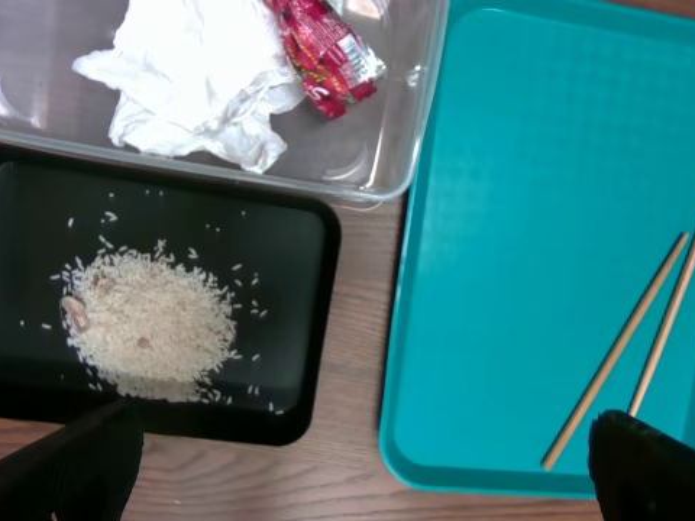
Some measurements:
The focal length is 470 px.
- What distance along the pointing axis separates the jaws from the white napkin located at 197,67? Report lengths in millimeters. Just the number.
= 286
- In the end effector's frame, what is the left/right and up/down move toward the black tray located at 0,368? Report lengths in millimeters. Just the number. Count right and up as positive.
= -285, -160
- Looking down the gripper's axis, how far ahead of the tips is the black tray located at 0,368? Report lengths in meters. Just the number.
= 0.215
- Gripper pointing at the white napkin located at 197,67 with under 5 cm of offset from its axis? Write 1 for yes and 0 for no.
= 0
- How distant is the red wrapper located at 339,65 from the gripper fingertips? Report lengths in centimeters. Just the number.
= 30.2
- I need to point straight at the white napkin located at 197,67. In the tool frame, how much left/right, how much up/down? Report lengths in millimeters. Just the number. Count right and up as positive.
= -121, 50
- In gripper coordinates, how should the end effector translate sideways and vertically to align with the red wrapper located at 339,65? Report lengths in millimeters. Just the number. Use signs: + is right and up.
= -21, 50
